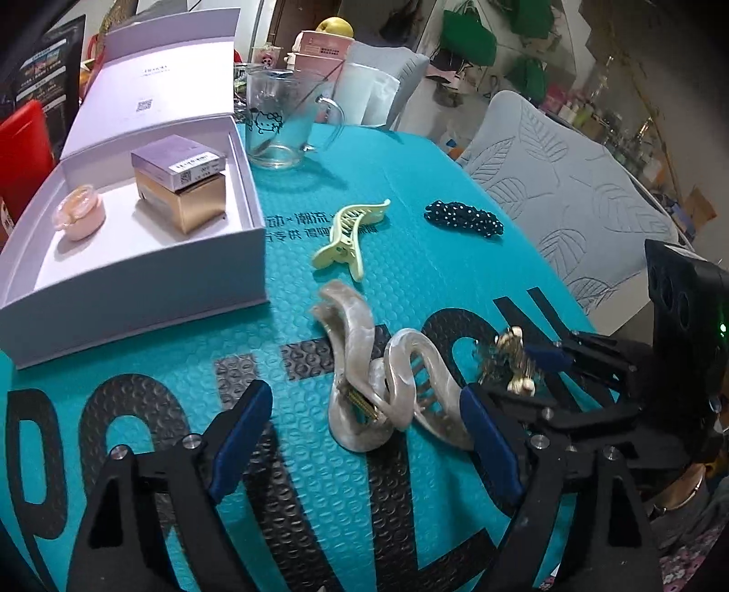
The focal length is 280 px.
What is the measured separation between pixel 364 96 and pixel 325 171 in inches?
8.43

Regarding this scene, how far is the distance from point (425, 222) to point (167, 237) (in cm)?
23.8

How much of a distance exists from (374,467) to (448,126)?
227.9 cm

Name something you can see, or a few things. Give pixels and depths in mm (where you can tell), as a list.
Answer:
- glass mug [282, 127]
- grey chair [569, 191]: 333 mm
- pink jar [79, 218]
- open lilac box [136, 273]: 102 mm
- black dotted clip [464, 218]: 276 mm
- gold-and-lilac carton [182, 191]: 153 mm

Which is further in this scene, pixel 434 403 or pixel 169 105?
pixel 169 105

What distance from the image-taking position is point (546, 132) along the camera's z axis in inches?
13.92

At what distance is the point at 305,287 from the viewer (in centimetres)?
18.4

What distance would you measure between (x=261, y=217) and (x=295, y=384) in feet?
0.291

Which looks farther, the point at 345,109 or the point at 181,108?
the point at 345,109

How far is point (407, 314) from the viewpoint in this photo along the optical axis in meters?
0.192

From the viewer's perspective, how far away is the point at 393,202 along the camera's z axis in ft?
0.917

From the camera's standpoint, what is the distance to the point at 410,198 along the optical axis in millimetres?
296

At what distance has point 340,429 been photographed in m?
0.132

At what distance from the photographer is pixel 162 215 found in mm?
178

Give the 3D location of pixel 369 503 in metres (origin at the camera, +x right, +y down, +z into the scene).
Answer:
(0.004, 0.098, 0.115)

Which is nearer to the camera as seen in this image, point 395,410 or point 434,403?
point 395,410

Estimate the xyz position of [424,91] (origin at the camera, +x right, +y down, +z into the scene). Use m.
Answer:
(0.430, -1.503, 1.490)

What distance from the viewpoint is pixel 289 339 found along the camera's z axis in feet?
0.520
